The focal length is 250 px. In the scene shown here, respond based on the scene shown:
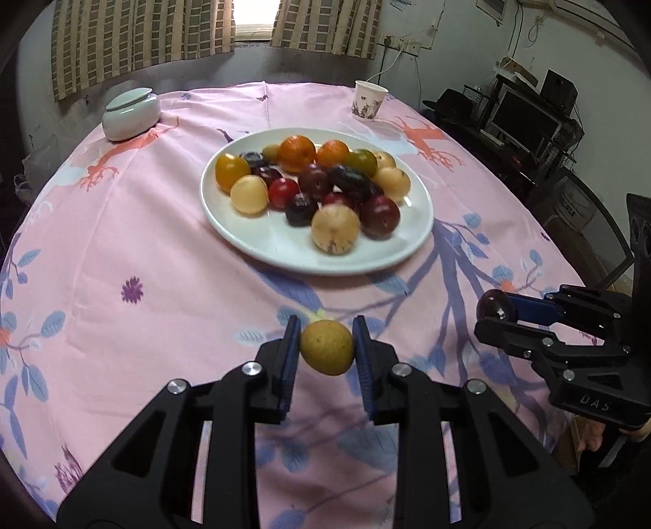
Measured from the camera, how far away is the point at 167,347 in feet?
0.494

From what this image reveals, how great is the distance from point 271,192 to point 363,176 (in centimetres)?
8.9

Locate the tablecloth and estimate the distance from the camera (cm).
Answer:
[163, 252], 20.1 cm

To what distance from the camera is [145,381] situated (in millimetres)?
130

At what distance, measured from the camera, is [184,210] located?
0.234 m

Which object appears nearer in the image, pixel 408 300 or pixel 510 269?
pixel 408 300

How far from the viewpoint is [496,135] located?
1164 millimetres

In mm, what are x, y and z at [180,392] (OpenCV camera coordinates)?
(-49, 46, 66)

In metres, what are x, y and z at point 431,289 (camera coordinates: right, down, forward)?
(0.103, 0.030, 0.226)

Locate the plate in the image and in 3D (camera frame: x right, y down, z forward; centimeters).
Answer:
(261, 240), at (-5.7, -1.6, 21.9)

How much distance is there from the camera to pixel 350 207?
0.776 feet

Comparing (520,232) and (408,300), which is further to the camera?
(520,232)

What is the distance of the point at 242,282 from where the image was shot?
19.7 cm

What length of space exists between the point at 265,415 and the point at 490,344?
134mm

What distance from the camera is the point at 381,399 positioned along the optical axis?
0.072m

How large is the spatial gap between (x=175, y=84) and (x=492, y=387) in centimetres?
135.3

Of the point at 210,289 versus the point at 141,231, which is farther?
the point at 141,231

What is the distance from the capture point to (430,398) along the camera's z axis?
0.066 m

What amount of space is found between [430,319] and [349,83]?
1.231 m
